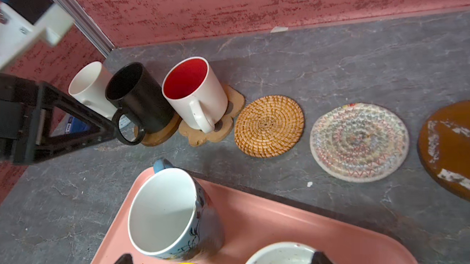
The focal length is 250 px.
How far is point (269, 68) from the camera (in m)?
0.44
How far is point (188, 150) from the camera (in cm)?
42.3
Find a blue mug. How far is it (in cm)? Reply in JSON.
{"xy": [174, 211], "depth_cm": 29.2}
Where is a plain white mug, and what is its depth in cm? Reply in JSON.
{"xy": [91, 87], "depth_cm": 46.2}
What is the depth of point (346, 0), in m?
0.42
